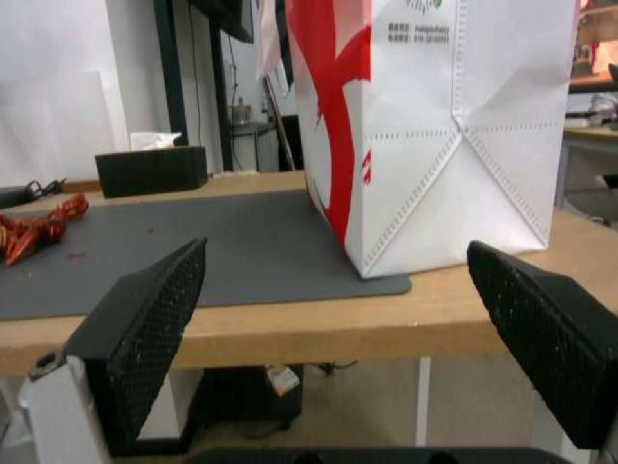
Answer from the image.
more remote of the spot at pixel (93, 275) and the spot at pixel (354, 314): The spot at pixel (93, 275)
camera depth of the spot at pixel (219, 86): 1437 mm
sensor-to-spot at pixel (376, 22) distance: 242 mm
